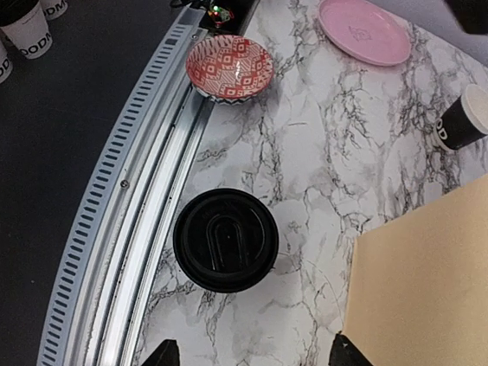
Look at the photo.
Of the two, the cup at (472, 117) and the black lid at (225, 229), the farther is the cup.
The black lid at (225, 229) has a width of 86 mm.
